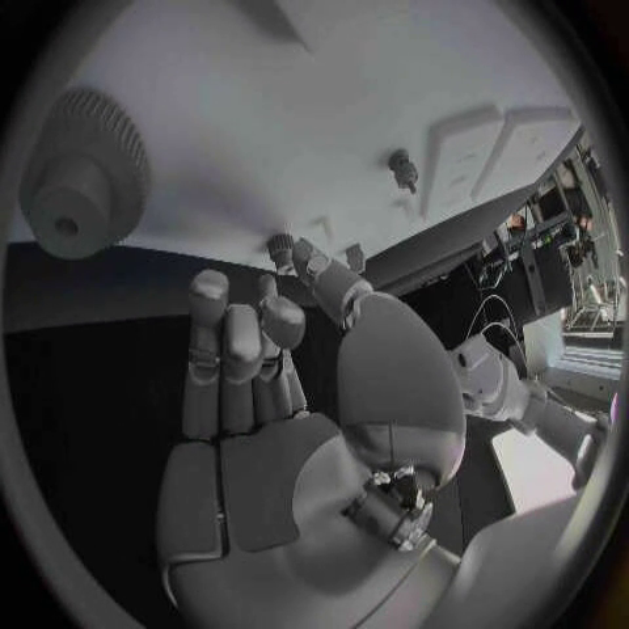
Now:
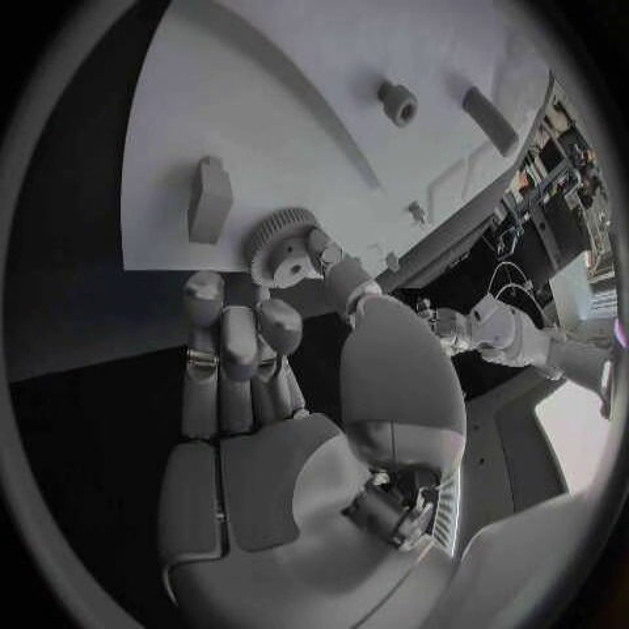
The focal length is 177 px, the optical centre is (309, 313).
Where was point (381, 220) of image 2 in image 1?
[329, 167]
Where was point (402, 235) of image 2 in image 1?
[376, 220]
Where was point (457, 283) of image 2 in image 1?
[431, 302]
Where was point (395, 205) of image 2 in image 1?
[357, 135]
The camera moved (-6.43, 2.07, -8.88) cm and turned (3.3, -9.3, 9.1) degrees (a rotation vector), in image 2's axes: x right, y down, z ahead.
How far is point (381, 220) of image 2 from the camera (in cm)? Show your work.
Same point in image 1: (329, 167)
Lens distortion: too large to triangulate
Depth: about 17.3 cm
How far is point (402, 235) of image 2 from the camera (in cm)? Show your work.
Same point in image 1: (376, 220)
Lens distortion: too large to triangulate
Depth: about 23.3 cm
